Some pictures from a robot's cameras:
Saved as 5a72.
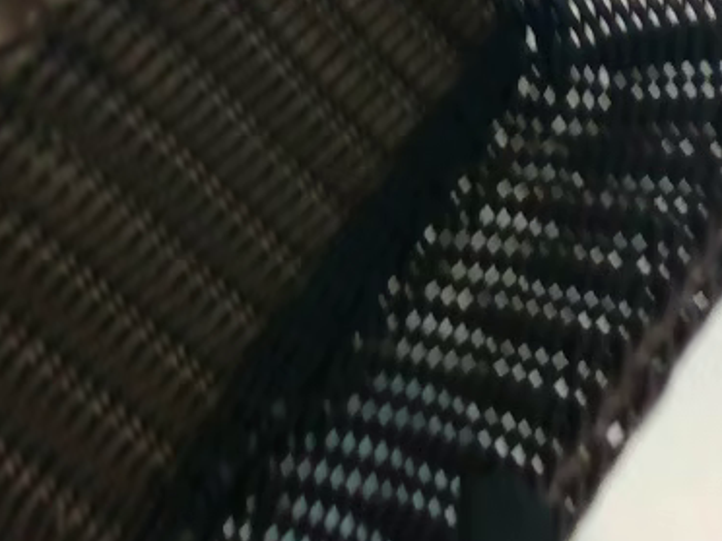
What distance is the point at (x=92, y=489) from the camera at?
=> 213 mm
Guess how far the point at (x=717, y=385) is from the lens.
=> 360 mm
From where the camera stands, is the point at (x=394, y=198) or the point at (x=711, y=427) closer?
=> the point at (x=394, y=198)
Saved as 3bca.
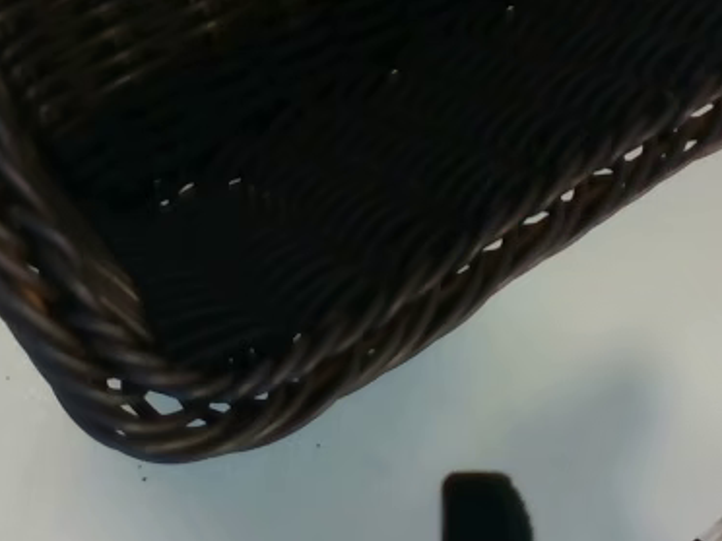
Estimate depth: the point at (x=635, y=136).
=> 188 mm
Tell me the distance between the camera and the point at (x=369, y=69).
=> 227 mm
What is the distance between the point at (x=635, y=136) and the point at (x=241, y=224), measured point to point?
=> 77 mm
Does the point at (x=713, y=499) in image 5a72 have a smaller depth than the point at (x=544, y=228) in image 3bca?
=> nope
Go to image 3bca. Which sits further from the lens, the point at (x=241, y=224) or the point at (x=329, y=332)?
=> the point at (x=241, y=224)
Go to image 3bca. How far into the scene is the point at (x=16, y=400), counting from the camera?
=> 212 mm
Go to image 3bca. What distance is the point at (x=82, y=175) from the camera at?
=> 200 mm
